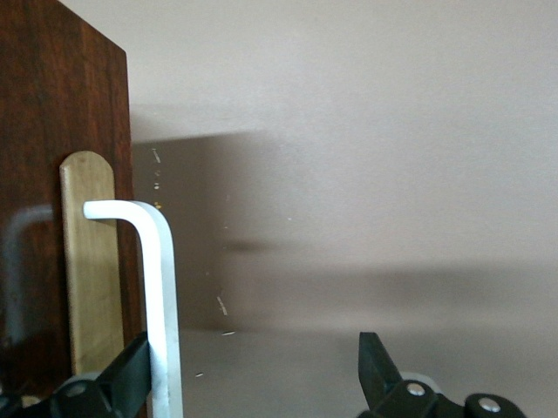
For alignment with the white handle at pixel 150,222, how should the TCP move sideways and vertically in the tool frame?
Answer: Left: 0.044 m, then up: 0.060 m
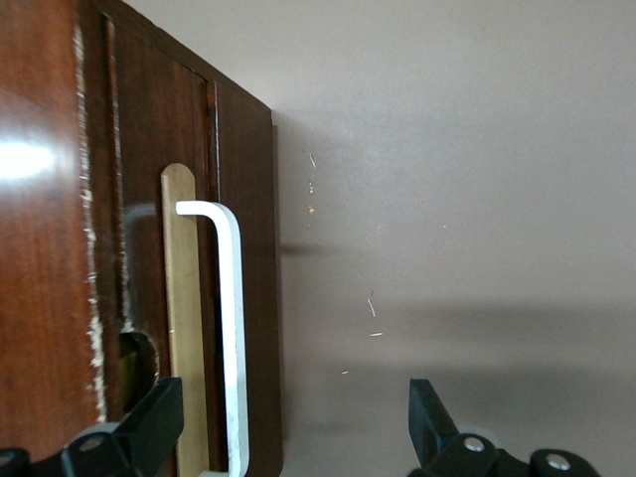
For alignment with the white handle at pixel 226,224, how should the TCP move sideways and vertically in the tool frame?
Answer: Left: 0.039 m, then up: 0.069 m
